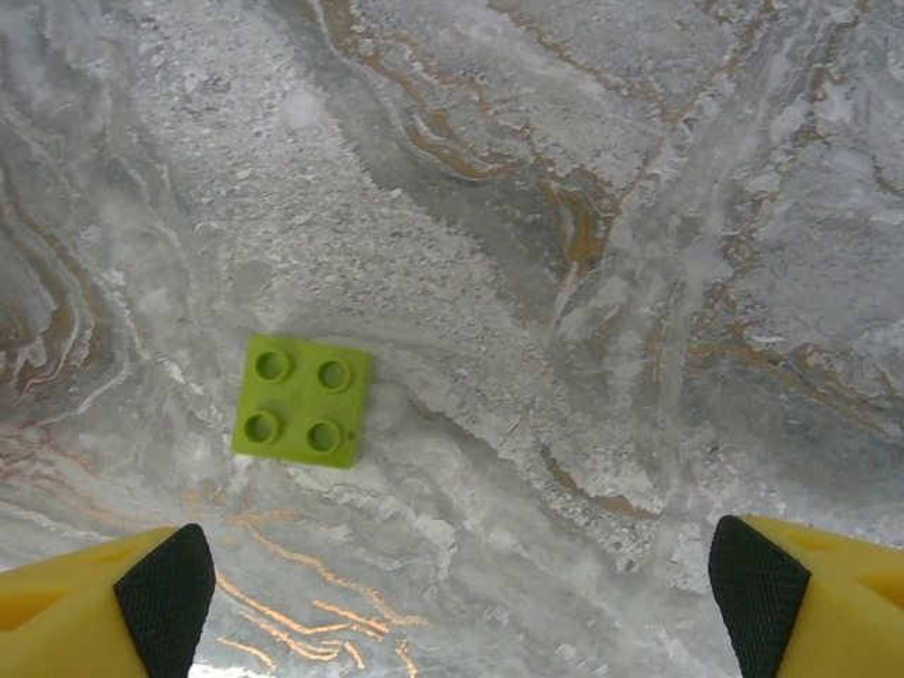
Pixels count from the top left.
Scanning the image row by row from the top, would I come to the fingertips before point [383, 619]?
yes

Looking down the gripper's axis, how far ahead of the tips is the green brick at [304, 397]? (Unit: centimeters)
5.4 centimeters

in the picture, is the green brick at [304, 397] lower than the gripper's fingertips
no

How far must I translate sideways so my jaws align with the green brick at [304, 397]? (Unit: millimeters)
left by 40 millimeters

